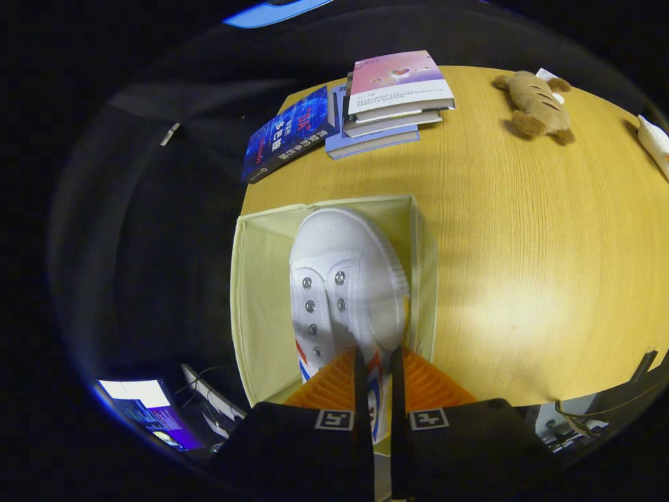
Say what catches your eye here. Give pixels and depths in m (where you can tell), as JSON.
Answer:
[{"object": "white shoe", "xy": [343, 278]}, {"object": "wooden tabletop", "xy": [543, 265], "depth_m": 0.212}, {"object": "plush toy", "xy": [536, 104]}, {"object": "blue book", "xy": [288, 132], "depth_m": 0.410}, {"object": "open pale storage box", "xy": [257, 293]}]

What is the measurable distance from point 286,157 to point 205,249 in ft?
1.900

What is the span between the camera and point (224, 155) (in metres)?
0.824

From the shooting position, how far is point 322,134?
1.217 feet

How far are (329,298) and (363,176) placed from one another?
0.294 metres

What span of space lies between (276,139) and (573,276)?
2.008 ft

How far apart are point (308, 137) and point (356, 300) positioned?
1.226 ft

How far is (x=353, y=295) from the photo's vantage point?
0.437 feet

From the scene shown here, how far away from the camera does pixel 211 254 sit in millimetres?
818

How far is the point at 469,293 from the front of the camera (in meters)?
0.263

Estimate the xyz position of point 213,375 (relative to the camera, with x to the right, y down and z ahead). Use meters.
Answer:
(-0.511, 0.532, 0.675)

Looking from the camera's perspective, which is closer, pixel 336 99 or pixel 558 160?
pixel 558 160

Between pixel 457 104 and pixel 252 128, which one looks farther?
pixel 252 128

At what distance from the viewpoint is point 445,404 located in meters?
0.066

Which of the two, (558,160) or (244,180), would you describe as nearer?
(558,160)

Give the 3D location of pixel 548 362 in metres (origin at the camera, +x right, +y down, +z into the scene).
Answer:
(0.291, 0.184, 0.176)

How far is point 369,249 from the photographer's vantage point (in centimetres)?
13.6

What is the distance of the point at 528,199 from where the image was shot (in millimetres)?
233
